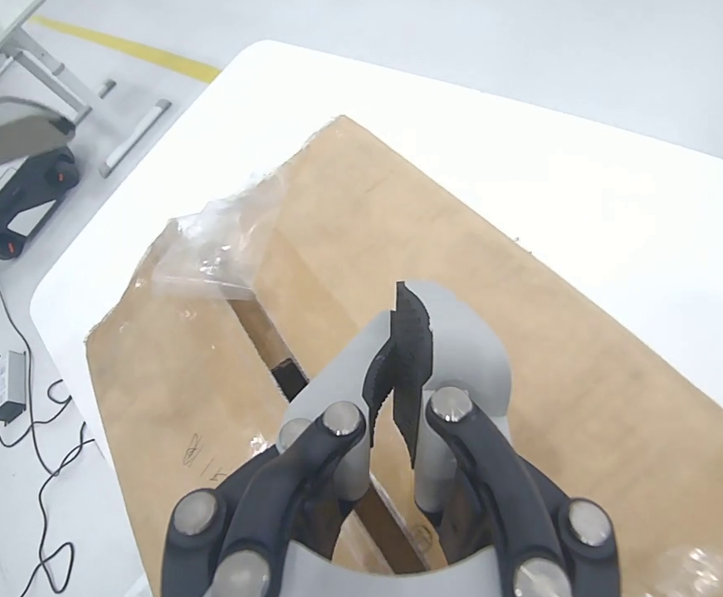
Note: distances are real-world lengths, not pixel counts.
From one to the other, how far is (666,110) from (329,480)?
132.9cm

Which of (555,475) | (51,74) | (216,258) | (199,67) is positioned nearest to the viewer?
(555,475)

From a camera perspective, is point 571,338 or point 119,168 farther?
point 119,168

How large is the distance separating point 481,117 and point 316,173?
26.7cm

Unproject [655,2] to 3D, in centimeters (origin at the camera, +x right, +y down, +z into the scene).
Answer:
(90.6, -92.9, 112.6)

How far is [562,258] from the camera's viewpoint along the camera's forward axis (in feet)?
1.10

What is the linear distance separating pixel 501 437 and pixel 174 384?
20.1cm

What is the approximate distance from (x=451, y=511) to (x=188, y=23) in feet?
9.60

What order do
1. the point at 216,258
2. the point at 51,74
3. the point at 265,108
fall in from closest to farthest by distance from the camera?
the point at 216,258, the point at 265,108, the point at 51,74

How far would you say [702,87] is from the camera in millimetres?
958

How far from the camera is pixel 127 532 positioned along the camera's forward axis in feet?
3.68

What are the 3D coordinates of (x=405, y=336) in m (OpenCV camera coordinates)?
(0.011, 0.011, 0.110)

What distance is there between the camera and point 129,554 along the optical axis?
3.585ft

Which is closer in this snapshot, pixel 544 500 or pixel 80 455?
pixel 544 500

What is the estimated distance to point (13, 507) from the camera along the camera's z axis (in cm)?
134.8

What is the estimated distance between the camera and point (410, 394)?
10.7 centimetres

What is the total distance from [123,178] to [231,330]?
6.631 feet

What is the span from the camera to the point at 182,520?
6.9 centimetres

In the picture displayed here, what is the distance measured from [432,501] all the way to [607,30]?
157.2cm

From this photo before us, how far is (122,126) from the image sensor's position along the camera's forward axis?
210.8 centimetres

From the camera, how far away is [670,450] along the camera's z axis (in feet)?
0.41

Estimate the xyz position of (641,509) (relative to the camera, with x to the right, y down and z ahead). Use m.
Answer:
(0.094, 0.072, 0.121)

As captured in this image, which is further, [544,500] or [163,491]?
[163,491]
